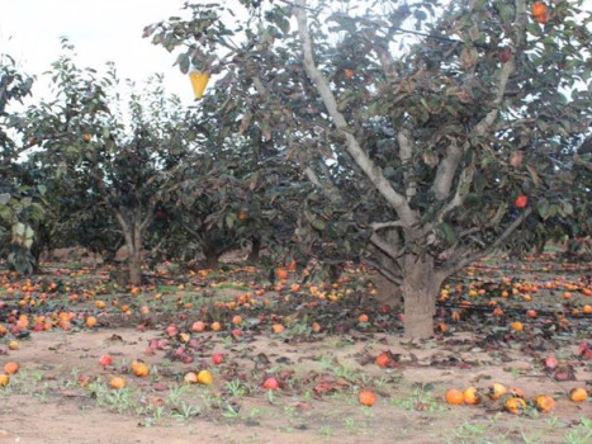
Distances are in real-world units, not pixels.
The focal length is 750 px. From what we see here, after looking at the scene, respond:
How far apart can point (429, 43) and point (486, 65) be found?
0.53 metres

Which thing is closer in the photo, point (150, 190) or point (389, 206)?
point (389, 206)

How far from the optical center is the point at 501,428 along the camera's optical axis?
4.08 metres

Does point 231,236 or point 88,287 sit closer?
point 88,287

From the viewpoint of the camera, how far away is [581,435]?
388cm

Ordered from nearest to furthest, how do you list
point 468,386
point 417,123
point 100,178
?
point 468,386
point 417,123
point 100,178

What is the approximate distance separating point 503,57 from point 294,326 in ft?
9.73

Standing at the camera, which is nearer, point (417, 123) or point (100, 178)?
point (417, 123)

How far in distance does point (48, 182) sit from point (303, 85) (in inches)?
111

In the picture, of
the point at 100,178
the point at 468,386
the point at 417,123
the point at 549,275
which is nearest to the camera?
the point at 468,386

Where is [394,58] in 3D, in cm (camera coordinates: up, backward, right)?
(143, -662, 86)

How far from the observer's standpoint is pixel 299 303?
30.7 ft

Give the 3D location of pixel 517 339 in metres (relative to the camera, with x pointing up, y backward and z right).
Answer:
(-0.99, -6.42, 1.87)

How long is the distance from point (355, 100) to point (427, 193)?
98 centimetres

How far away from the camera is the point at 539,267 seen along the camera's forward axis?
58.0 feet

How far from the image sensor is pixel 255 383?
198 inches

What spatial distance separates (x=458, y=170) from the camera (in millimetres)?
6725

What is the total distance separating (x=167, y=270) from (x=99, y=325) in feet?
29.6

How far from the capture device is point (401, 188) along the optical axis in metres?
6.81

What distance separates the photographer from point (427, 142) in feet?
18.4

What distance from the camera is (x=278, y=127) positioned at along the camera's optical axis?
6.01 meters

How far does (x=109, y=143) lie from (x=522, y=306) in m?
5.28

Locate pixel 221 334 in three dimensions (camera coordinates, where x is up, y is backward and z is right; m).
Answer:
(-1.04, -6.93, -0.69)
